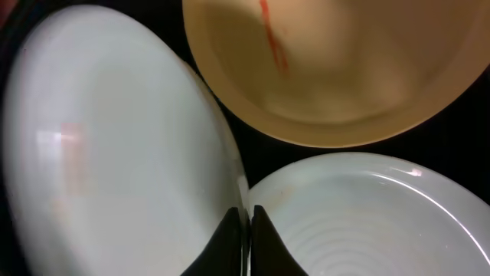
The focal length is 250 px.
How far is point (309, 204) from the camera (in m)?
0.17
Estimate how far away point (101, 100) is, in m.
0.14
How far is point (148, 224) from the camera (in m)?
0.14
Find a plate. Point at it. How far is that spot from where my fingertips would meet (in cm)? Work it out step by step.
Where the fingertips would meet: at (242, 228), depth ≈ 9.5 cm
Plate: at (334, 73), depth ≈ 16.6 cm
Ahead = object depth - fingertip depth = 16.6 - 9.5 = 7.1 cm
Right of the fingertips ≈ 6.1 cm
Down from the fingertips ≈ -7.7 cm
Distance = sqrt(ahead^2 + right^2 + down^2) = sqrt(7.1^2 + 6.1^2 + (-7.7)^2) = 12.1 cm
